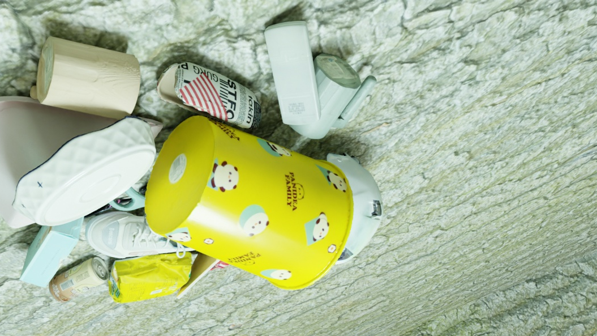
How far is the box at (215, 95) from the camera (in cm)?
74.9
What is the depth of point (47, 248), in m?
0.896
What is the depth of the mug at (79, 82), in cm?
65.3
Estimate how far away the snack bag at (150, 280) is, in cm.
110.7
